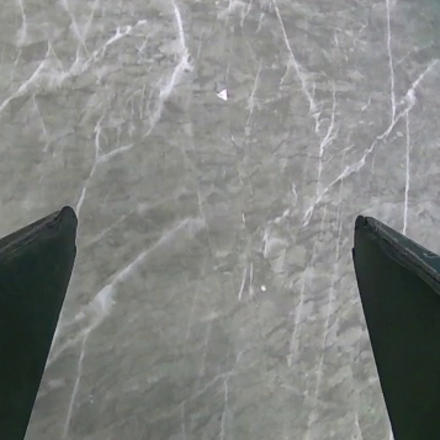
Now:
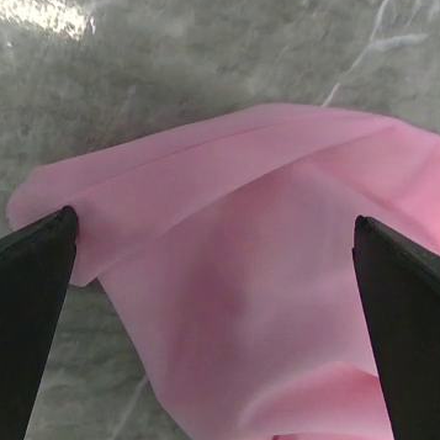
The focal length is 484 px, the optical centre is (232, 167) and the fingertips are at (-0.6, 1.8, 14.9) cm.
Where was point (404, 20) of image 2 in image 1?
[114, 140]
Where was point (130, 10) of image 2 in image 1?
out of view
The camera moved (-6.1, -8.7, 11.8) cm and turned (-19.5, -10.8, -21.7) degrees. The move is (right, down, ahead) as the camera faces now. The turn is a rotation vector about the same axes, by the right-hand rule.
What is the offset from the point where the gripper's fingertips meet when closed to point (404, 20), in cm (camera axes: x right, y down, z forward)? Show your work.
In image 1: (114, 140)
Lens distortion: small
Without the rotation = (114, 140) rotated by (19.5, 10.8, 21.7) degrees = (252, -57)
Parallax in x = 252 - 404 = -152 px
Pixels from centre = 252 - 232 = 20 px
Depth = (focal length · move right - pixels from centre · move ahead) / parallax = (484 · (-6.1) - 20 · 11.8) / (-152) = (-2952.4 - 236) / (-152) = -3188.4 / (-152) = 21.0 cm
Right of the camera = (x - centre x) · depth / focal length = (404 - 232) · 21.0 / 484 = 7.5 cm
Down from the camera = (y - centre y) · depth / focal length = (20 - 167) · 21.0 / 484 = -6.4 cm
Offset = (right, down, depth) - fingertips = (7.5, -6.4, 21.0) - (-0.6, 1.8, 14.9) = (8.1, -8.2, 6.1) cm
Would closing now pinch that exact spot? no
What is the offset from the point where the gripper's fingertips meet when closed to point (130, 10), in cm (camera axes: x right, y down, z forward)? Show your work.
In image 1: out of view, so can't triangulate
Depth ≈ 17.0 cm
Right of the camera = (x - centre x) · depth / focal length = (130 - 232) · 17.0 / 484 = -3.6 cm
Down from the camera = (y - centre y) · depth / focal length = (10 - 167) · 17.0 / 484 = -5.5 cm
Offset = (right, down, depth) - fingertips = (-3.6, -5.5, 17.0) - (-0.6, 1.8, 14.9) = (-3.0, -7.3, 2.1) cm
Would closing now pinch that exact spot? no
